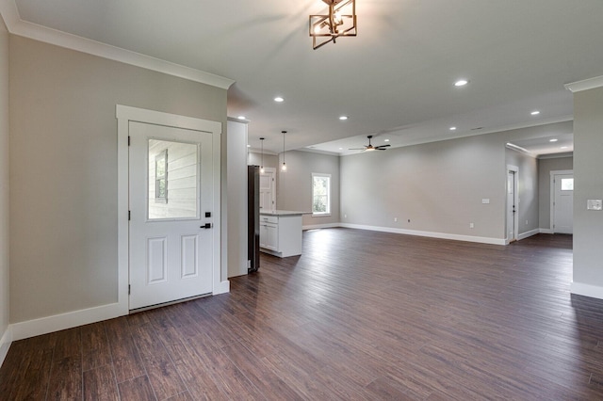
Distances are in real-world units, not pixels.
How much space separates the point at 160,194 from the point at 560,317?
460 cm

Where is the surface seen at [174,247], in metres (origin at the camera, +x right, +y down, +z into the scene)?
(-1.50, 0.55, 3.32)

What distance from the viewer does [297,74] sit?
3586 mm

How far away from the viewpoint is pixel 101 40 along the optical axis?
275cm

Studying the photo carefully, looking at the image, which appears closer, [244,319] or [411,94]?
[244,319]

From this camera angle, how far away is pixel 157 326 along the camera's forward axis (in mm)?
2789

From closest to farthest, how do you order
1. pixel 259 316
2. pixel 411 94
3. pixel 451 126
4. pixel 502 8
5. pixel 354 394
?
pixel 354 394 → pixel 502 8 → pixel 259 316 → pixel 411 94 → pixel 451 126

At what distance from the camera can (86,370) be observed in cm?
208

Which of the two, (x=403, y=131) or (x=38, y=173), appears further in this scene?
(x=403, y=131)

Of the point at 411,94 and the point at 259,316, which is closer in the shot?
the point at 259,316

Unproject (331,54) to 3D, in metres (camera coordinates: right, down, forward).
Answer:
(0.33, -1.61, 3.07)

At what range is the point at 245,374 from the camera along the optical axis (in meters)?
2.04

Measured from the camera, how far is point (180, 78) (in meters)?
3.37

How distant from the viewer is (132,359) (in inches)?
87.7

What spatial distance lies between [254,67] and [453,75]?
8.33 feet

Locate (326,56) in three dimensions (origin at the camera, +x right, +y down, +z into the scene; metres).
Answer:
(0.28, -1.61, 3.13)

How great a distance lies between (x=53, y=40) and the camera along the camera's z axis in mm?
2652

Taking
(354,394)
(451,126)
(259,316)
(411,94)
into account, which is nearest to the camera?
(354,394)

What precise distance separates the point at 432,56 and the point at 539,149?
25.2 ft

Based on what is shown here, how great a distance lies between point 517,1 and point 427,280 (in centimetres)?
353

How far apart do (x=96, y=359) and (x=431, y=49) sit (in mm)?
4220

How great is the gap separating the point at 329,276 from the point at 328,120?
3152 millimetres

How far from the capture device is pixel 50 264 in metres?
2.65
